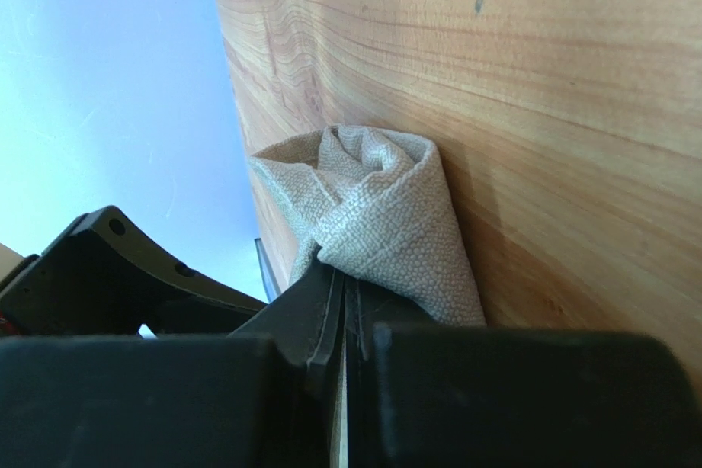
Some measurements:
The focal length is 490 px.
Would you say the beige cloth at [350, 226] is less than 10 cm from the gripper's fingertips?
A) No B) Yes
B)
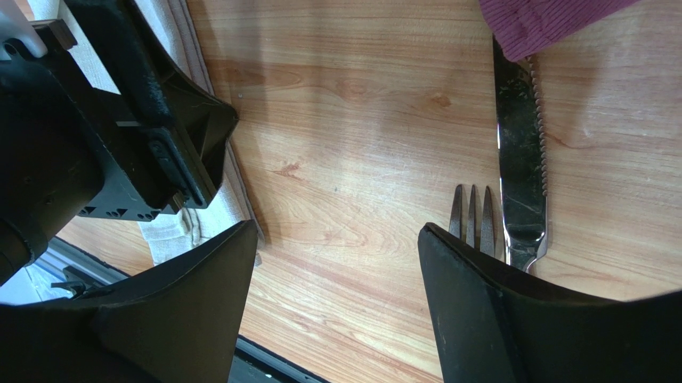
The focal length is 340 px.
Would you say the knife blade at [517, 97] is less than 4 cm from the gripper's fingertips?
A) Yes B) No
B)
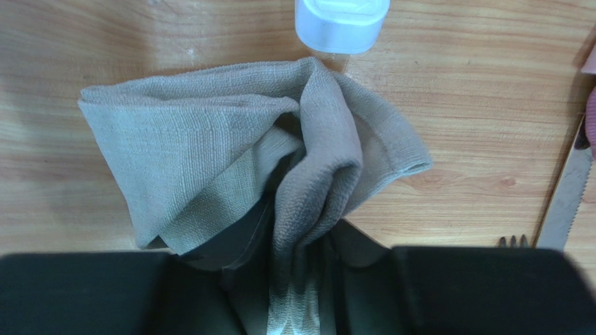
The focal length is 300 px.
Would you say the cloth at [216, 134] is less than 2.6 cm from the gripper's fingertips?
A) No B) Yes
A)
